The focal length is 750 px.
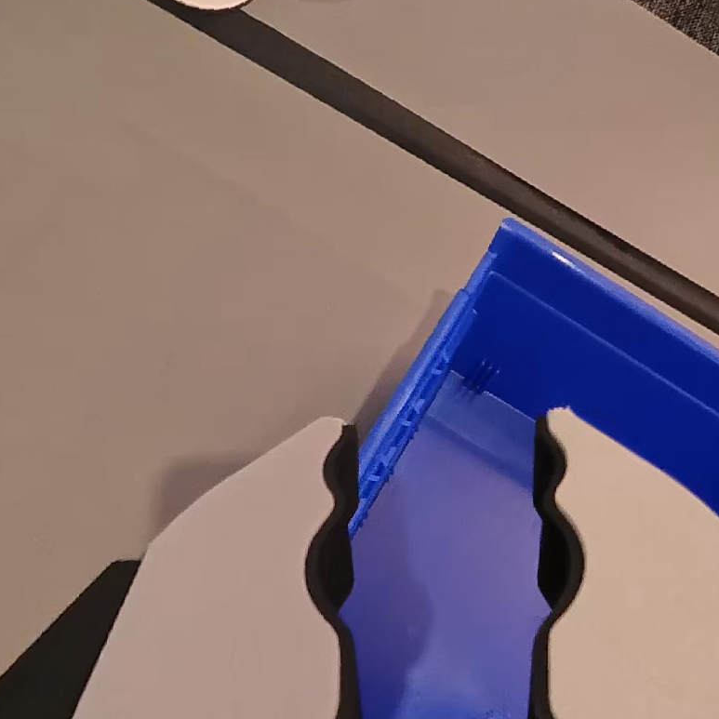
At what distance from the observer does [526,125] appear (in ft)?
1.381

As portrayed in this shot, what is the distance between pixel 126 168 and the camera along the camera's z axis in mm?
373

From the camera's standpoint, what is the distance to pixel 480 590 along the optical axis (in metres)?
0.314

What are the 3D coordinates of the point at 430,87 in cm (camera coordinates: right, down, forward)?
(4.3, -13.7, 42.0)

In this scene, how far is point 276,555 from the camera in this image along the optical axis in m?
0.094

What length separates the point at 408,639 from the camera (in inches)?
11.87

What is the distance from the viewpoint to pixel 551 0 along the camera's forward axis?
0.459 metres

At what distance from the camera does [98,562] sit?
30.2cm

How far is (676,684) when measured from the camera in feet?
0.227

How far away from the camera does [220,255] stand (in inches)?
14.27
